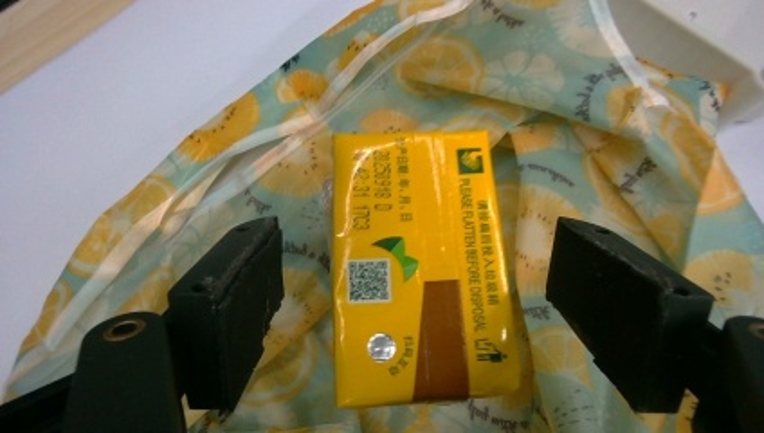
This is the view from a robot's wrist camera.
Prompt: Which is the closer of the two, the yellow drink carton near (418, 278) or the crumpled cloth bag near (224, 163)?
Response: yellow drink carton

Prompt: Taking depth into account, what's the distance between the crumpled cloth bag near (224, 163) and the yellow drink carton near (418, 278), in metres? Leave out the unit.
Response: 0.135

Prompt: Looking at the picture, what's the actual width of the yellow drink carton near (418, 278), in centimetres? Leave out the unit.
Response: 3.9

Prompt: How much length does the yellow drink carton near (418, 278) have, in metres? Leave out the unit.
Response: 0.062

